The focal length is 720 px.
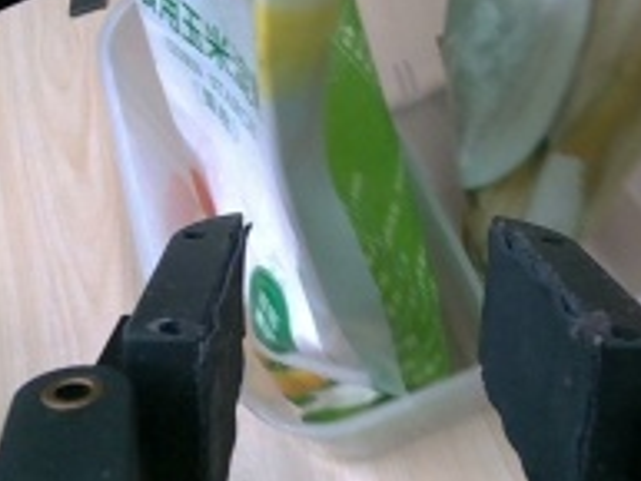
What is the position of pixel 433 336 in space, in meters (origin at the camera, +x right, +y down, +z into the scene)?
(0.029, 0.025, 0.188)

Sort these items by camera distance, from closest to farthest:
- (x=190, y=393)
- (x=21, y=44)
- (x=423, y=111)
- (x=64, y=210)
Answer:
1. (x=190, y=393)
2. (x=423, y=111)
3. (x=64, y=210)
4. (x=21, y=44)

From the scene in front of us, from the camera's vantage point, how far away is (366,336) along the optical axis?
0.158 m

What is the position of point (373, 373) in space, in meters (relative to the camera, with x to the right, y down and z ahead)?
(0.012, 0.031, 0.172)

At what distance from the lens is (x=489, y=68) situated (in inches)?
7.91

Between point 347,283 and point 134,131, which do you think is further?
point 134,131

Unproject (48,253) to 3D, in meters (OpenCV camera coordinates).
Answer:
(-0.116, 0.006, 0.301)

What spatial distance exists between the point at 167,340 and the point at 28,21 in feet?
1.241

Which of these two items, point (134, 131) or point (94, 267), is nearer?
point (134, 131)

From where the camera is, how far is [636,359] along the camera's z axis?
7.2 cm

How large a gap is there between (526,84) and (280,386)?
0.329 feet

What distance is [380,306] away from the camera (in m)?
0.153

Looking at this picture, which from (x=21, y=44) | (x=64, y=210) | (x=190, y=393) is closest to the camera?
(x=190, y=393)

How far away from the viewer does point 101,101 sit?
0.343 m

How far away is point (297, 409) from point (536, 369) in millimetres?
109

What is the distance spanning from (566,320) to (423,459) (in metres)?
0.154

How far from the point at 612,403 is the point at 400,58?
0.220 meters

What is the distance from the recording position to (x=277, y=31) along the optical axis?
100mm

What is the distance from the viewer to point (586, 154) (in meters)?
0.165

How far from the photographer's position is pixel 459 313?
227mm

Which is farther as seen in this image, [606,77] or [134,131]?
[134,131]

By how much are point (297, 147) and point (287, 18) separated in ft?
0.073

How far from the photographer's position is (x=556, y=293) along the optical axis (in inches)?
3.27
